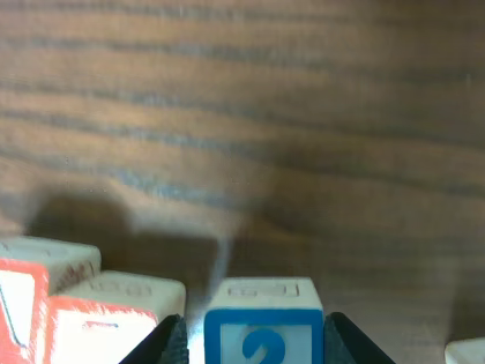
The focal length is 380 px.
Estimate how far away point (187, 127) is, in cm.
12.1
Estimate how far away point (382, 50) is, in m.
0.116
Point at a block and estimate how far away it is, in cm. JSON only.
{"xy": [262, 327], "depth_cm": 8.4}
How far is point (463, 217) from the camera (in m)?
0.117
